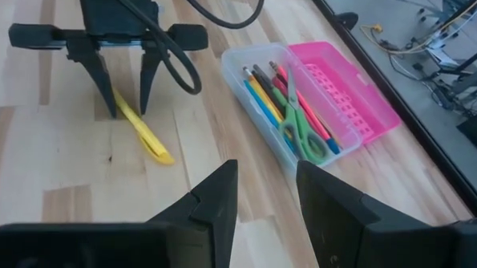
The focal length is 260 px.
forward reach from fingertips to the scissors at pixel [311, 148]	9.1 inches
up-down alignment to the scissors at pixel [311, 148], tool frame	down: 3.9 inches
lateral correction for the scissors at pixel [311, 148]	right
